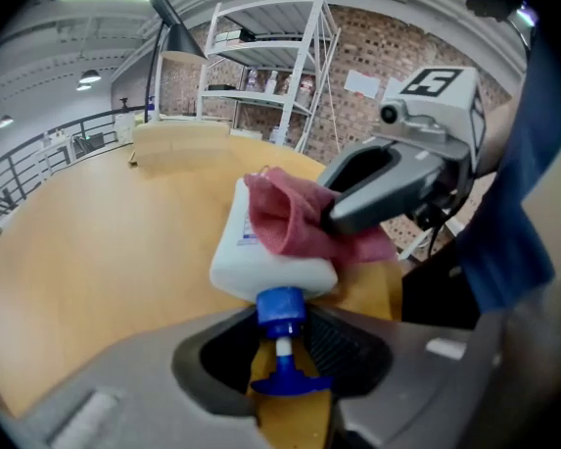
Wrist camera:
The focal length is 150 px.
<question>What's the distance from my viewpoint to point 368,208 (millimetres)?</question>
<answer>86 mm</answer>
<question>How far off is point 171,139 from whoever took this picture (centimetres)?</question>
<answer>25.9 cm</answer>
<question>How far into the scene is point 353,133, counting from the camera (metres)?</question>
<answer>1.218 m</answer>
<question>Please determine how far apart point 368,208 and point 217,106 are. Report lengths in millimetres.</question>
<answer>2373 mm</answer>
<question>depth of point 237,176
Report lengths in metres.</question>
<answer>0.277 m</answer>
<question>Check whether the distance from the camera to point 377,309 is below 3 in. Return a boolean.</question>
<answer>false</answer>
